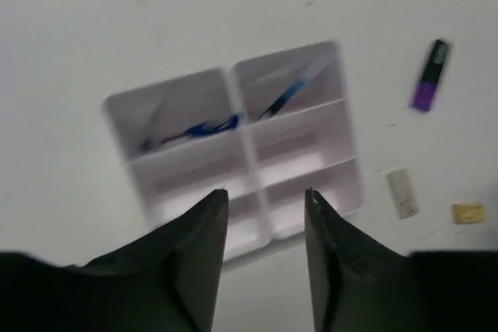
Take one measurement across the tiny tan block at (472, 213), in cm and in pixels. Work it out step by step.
True size ≈ 3.6 cm
Edge pixels: (454, 213), (483, 213)
Apparent size = 483 - 454 = 29 px
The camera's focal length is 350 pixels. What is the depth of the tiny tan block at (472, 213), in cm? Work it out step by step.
Distance from the camera = focal length · true size / apparent size = 350 · 3.6 / 29 = 43.4 cm
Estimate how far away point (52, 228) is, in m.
0.349
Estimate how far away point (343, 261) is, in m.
0.074
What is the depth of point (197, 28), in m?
0.418
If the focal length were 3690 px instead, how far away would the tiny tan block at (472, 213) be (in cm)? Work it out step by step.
Distance from the camera = focal length · true size / apparent size = 3690 · 3.6 / 29 = 458.1 cm
